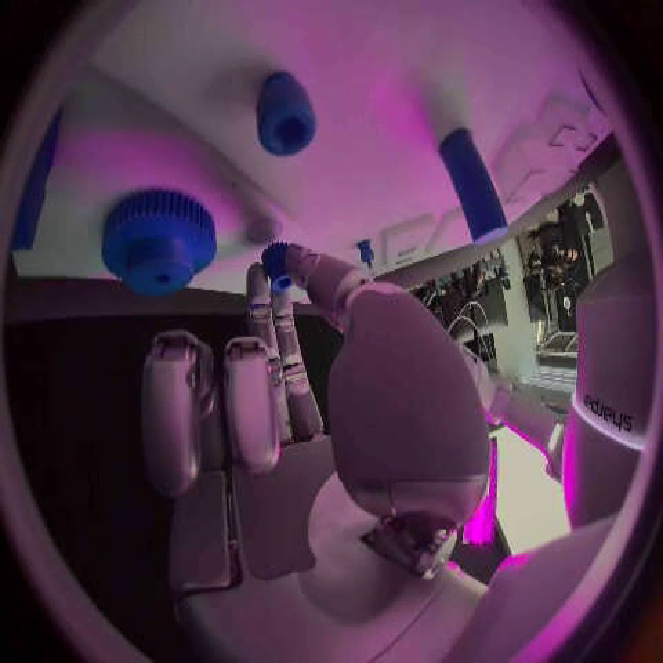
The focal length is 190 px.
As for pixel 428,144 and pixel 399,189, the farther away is pixel 399,189.
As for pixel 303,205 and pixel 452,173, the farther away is pixel 303,205.
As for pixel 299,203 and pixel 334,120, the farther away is pixel 299,203.
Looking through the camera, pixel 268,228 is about 10.6 centimetres away.
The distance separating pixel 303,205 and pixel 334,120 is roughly 4.9 centimetres.
